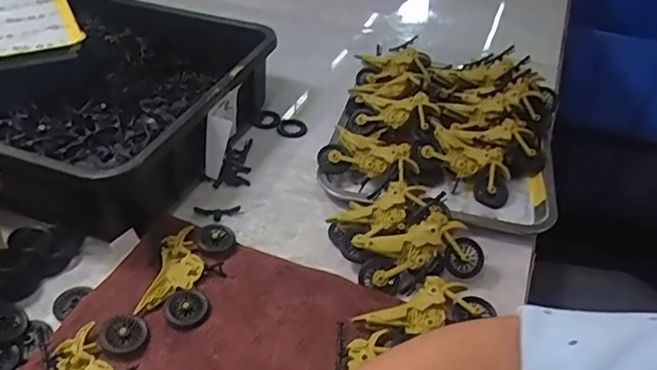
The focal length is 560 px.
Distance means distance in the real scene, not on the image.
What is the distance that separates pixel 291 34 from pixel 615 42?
0.699 m

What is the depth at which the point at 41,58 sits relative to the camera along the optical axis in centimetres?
68.9

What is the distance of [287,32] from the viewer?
1177 mm

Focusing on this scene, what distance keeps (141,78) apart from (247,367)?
500 mm

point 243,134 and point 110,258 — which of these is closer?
point 110,258

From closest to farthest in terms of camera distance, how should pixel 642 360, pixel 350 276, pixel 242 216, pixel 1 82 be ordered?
pixel 642 360 → pixel 350 276 → pixel 242 216 → pixel 1 82

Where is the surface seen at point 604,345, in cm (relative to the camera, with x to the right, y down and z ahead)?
(14.5, 8.4, 29.6)

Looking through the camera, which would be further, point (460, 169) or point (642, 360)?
point (460, 169)

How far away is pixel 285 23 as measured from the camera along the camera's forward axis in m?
1.175

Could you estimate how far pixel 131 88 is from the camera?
2.601 ft

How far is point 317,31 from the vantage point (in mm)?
1120

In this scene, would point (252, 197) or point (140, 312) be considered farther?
point (252, 197)

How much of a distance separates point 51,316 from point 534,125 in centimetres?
58.5

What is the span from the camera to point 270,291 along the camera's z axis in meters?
0.523

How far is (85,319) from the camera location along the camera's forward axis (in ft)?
1.565

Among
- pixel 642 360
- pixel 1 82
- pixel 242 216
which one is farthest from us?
pixel 1 82

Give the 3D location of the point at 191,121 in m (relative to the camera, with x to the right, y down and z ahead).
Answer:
(-0.141, -0.066, 0.581)

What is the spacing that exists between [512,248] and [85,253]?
433 mm

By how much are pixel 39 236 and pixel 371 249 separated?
12.43 inches

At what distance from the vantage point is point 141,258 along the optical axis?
0.531 m

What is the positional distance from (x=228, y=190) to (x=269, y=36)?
0.750 ft

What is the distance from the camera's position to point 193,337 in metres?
0.476

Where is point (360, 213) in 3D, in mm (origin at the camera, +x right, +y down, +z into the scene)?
(32, 28, 563)
